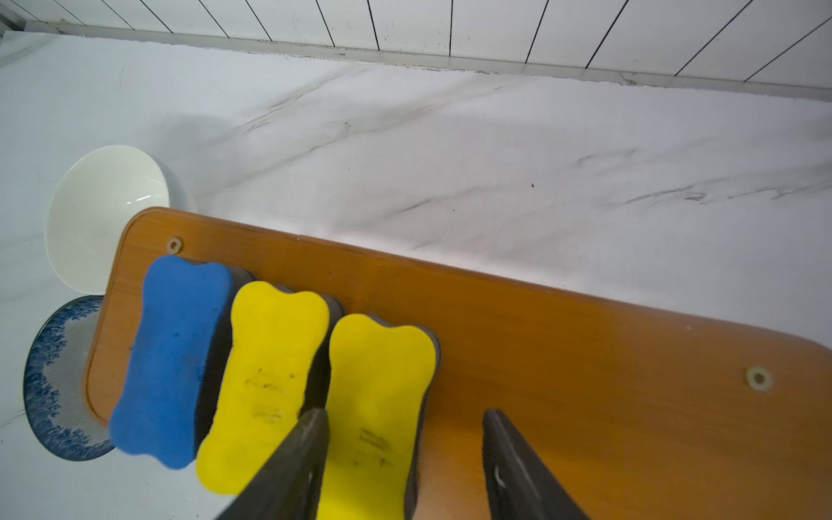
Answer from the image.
Operator: What is the up/down distance the TCP must travel in the tool frame to align with the white bowl at (114, 183) (millimetres)?
Robot: up 20 mm
Operator: What is the up/down distance the TCP must travel in the tool frame to align with the blue-patterned bowl at (70, 434) (millimetres)?
Robot: down 142 mm
Operator: Give the lateral move that would center the gripper on the blue-patterned bowl at (70, 434). (Unit: millimetres)
Robot: left 281 mm
Operator: How much more must the gripper move forward for its fingers to be level with the blue-patterned bowl at (70, 434) (millimetres)?
Robot: 92 mm
